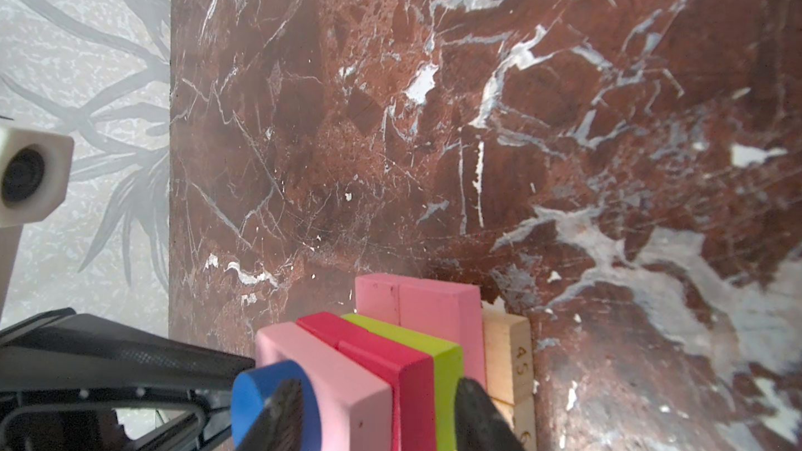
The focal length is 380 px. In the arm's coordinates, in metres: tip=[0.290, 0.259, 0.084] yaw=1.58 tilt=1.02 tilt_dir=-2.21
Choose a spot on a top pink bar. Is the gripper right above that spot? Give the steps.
Top pink bar: at (429, 307)
Spot straight below the gripper: (417, 377)
Gap right in the image ≈ -0.020 m (measured in the arm's xy plane; from this camera angle, the point appears right of the landing spot)
Gap up in the image ≈ 0.010 m
Image right, in the arm's axes = (cos(yaw), sin(yaw)) = (cos(1.58), sin(1.58)) = (-0.009, 1.000)
Image up, in the arm's axes = (-sin(yaw), cos(yaw)) = (-1.000, -0.009)
Move = gap right × image right + gap up × image up = -0.020 × (-0.009, 1.000) + 0.010 × (-1.000, -0.009) = (-0.010, -0.020) m
Goal = tip + move = (0.290, 0.259) + (-0.010, -0.020) = (0.280, 0.239) m
Distance to move = √((-0.010)² + (-0.020)²) = 0.022 m
Lined up (within 0.02 m)? 0.022 ≥ 0.02, so no
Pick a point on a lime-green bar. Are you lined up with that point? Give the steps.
Lime-green bar: at (448, 360)
Spot straight below the gripper: (417, 377)
Gap right in the image ≈ -0.004 m
Gap up in the image ≈ -0.001 m
Image right, in the arm's axes = (cos(yaw), sin(yaw)) = (cos(1.58), sin(1.58)) = (-0.009, 1.000)
Image up, in the arm's axes = (-sin(yaw), cos(yaw)) = (-1.000, -0.009)
Move = gap right × image right + gap up × image up = -0.004 × (-0.009, 1.000) + (-0.001) × (-1.000, -0.009) = (0.001, -0.004) m
Goal = tip + move = (0.290, 0.259) + (0.001, -0.004) = (0.291, 0.255) m
Distance to move = √(0.001² + (-0.004)²) = 0.004 m
Lined up (within 0.02 m)? 0.004 < 0.02, so yes
